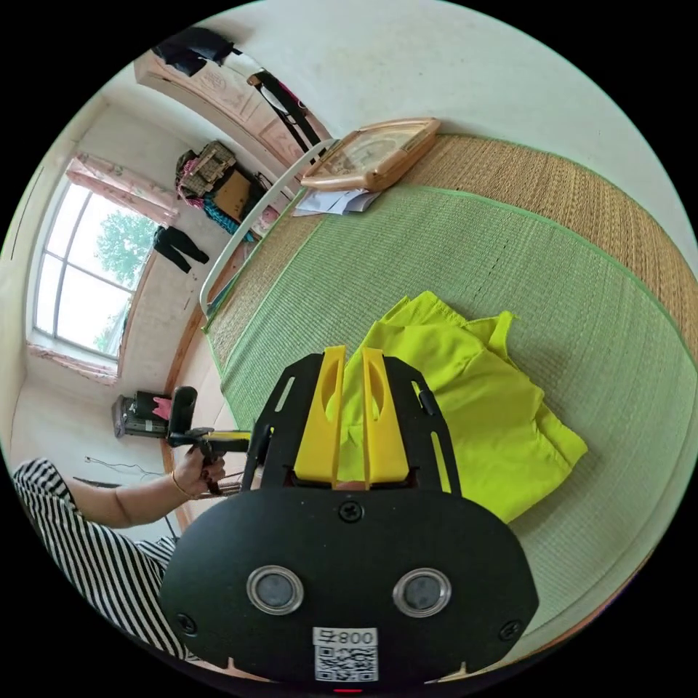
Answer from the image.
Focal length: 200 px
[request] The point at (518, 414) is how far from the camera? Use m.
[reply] It's about 0.177 m away.
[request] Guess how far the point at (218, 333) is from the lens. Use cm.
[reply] It's about 63.1 cm away.
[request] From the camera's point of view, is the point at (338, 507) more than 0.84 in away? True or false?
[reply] True.
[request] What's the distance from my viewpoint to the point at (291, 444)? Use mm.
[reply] 67 mm, roughly.
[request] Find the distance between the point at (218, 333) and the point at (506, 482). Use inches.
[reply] They're about 32.5 in apart.
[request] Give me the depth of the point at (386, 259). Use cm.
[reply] Somewhere near 34.4 cm.
